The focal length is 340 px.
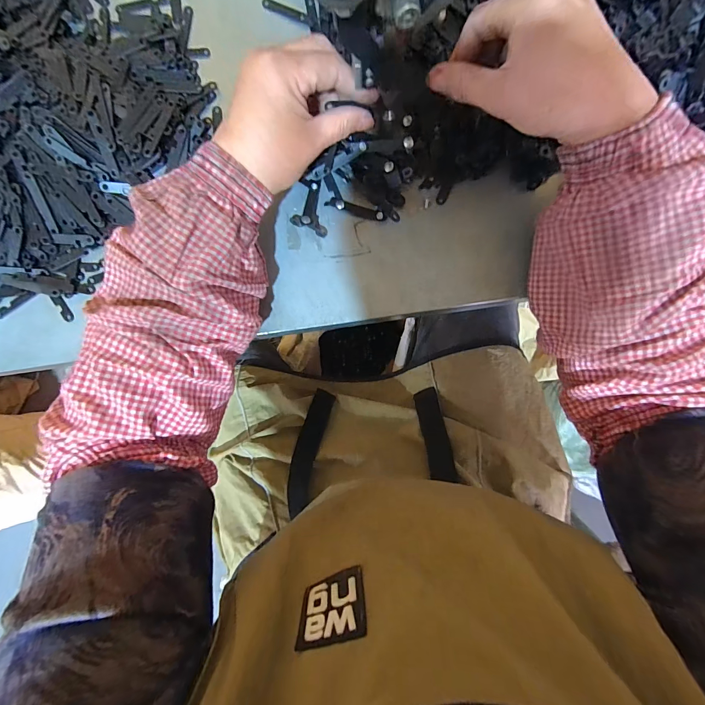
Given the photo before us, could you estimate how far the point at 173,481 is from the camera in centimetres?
23.1

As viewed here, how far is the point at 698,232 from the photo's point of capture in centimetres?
20.4

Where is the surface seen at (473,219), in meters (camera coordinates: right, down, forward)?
(0.108, -0.118, 0.304)

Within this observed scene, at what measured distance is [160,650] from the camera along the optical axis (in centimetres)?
16.7

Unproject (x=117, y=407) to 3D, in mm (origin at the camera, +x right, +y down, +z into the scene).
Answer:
(-158, 37, 229)

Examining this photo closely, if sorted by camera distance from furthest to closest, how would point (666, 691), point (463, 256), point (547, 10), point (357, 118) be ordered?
point (463, 256) → point (357, 118) → point (547, 10) → point (666, 691)

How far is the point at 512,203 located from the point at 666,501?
248 millimetres

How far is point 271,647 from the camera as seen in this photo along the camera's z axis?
17.6 cm

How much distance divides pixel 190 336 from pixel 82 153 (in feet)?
0.67

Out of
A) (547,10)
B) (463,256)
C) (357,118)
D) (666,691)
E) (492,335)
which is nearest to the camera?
(666,691)

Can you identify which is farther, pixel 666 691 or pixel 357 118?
pixel 357 118

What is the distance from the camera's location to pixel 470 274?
0.30 meters

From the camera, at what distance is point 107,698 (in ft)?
0.48

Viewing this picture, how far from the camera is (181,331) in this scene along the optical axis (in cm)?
24.3

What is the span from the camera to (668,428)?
0.24m

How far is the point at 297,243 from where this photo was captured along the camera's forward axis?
306 millimetres

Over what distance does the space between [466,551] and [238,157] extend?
0.29m

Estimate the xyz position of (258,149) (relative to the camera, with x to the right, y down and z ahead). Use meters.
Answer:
(-0.062, -0.134, 0.226)

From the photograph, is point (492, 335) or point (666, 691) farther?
point (492, 335)

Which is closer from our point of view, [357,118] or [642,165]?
[642,165]

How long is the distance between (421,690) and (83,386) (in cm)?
25.5

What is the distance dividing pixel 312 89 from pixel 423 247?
0.464 feet

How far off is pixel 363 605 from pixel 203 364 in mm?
186
